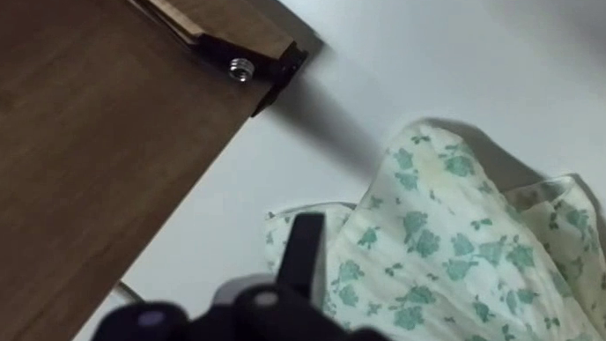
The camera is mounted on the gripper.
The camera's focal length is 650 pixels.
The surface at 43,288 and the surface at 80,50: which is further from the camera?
The surface at 80,50
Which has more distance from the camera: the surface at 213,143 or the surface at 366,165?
The surface at 366,165
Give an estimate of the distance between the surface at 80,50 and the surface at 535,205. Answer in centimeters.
Approx. 23.1 cm
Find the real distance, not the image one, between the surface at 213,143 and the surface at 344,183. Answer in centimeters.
Approx. 10.2 cm
